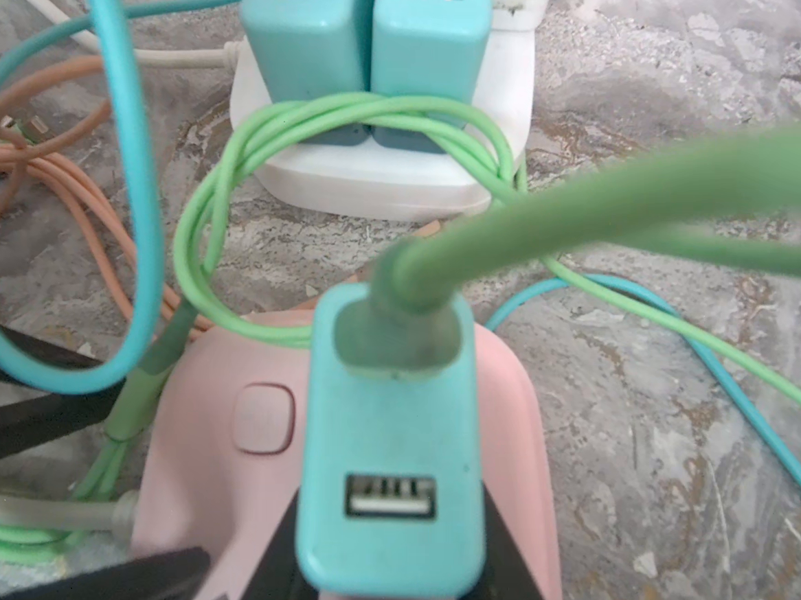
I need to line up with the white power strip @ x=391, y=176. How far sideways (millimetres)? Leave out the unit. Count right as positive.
+6
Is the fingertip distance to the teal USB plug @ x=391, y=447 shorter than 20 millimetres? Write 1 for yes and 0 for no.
0
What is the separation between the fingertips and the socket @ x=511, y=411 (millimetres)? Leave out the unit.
39
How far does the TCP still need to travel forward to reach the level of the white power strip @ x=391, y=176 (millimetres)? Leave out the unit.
69
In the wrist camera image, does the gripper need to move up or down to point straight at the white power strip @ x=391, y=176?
up
